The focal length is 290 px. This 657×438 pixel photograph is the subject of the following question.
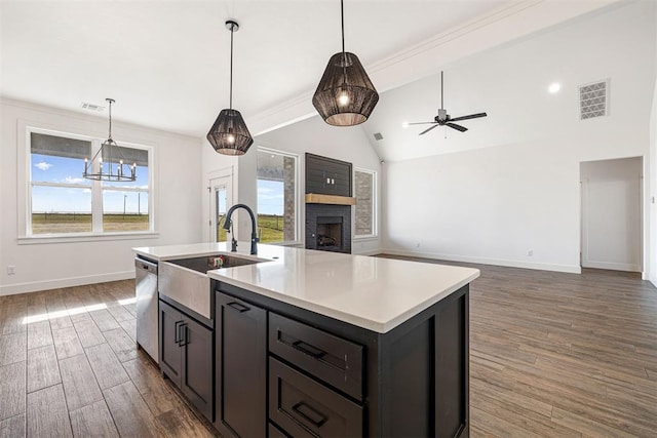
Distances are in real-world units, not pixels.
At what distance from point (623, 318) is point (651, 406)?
205 cm

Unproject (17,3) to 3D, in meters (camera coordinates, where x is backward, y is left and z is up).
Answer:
(-2.32, 2.46, 1.71)

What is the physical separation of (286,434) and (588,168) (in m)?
8.32

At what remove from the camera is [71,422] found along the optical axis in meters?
1.70

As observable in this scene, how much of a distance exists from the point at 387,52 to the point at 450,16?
0.70m

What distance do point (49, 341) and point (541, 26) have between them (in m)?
5.02

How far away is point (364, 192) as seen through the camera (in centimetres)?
860

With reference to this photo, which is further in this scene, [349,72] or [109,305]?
[109,305]

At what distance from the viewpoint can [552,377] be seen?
2.12m

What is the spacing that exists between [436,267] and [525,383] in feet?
3.97

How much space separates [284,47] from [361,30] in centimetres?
80

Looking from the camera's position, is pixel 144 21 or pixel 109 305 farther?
pixel 109 305

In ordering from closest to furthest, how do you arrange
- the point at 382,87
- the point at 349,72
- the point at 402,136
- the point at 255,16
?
the point at 349,72 < the point at 255,16 < the point at 382,87 < the point at 402,136

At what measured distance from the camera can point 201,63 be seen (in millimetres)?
3254

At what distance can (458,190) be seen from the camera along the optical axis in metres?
7.41

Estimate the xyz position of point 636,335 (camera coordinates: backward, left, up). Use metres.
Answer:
(-2.85, -3.00, -1.14)

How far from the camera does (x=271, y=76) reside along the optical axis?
359cm

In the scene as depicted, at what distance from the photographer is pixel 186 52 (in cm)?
304

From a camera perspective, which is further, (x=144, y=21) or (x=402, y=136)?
(x=402, y=136)

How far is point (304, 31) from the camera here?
2.69 metres

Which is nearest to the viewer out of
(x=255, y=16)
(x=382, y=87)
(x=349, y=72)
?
(x=349, y=72)

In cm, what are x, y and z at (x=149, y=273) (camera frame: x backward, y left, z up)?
(-226, 138, -42)

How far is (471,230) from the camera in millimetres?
7219
